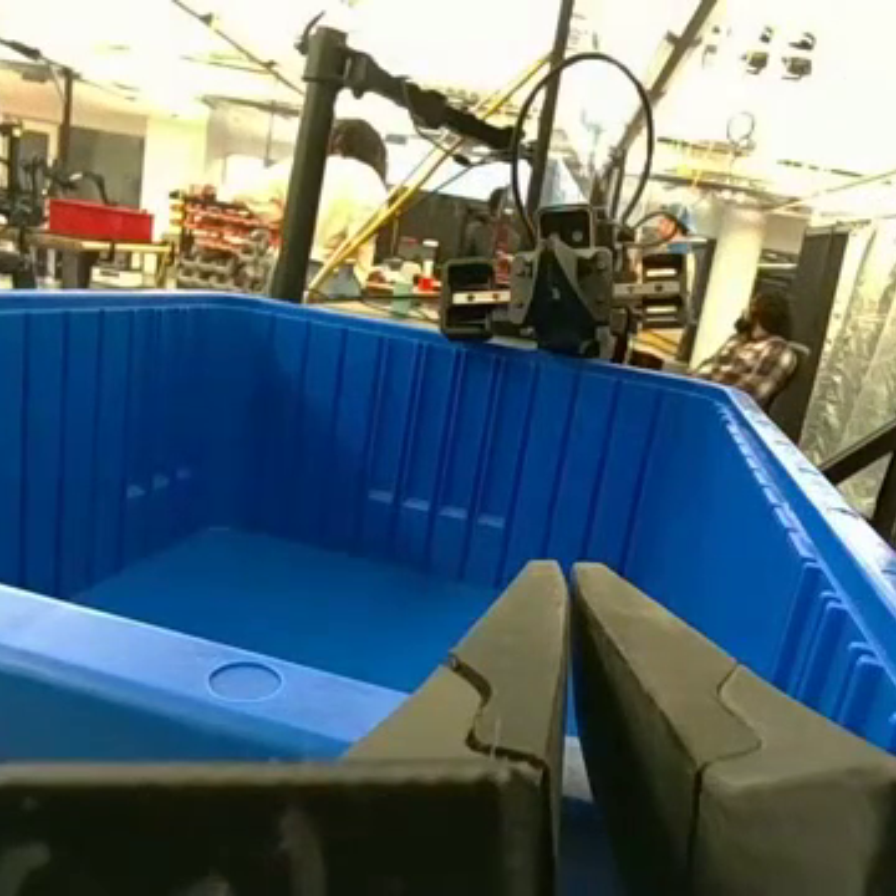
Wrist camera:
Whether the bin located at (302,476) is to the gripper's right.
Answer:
No.
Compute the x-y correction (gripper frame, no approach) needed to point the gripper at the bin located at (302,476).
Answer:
Left 5.1 in, down 4.9 in.
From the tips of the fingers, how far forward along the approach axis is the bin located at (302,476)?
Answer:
About 14.2 in.
